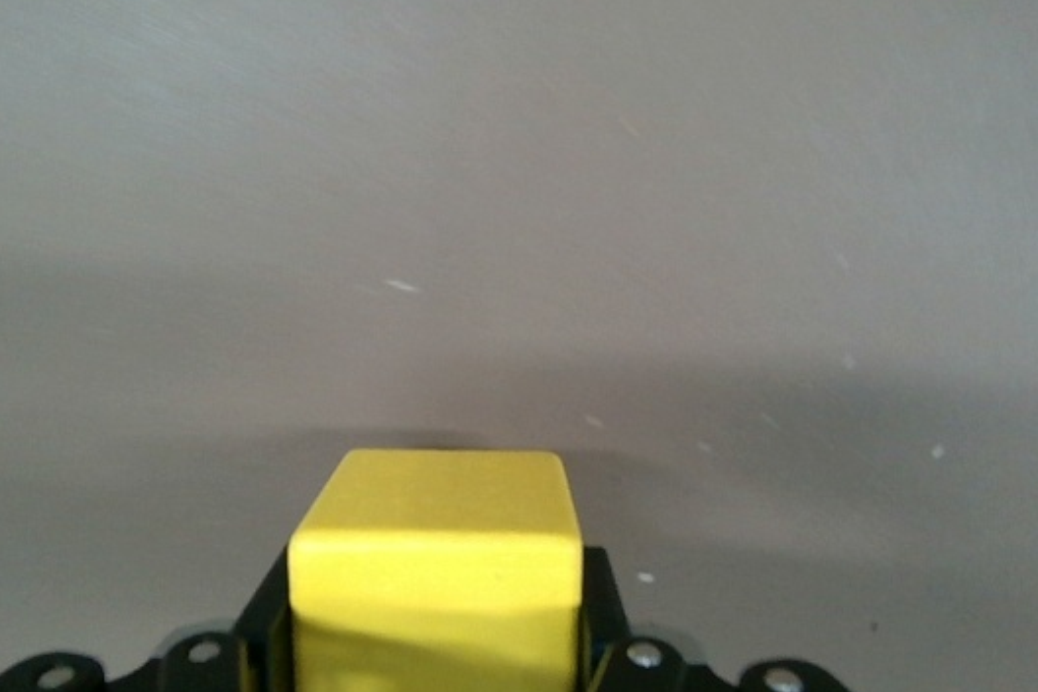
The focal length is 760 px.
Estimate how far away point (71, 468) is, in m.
0.211
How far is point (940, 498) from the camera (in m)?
0.205
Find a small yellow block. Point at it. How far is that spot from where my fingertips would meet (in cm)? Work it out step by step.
Where the fingertips would meet: at (450, 588), depth ≈ 16.4 cm
Small yellow block: at (437, 559), depth ≈ 12.5 cm
Forward = object depth − fingertip depth = 12.5 − 16.4 = -3.9 cm
Right of the fingertips ≈ 0.0 cm
Down from the fingertips ≈ -1.9 cm
Straight-line distance = √(forward² + right² + down²) = √((-3.9)² + 0.0² + (-1.9)²) = 4.3 cm
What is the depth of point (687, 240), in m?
0.198
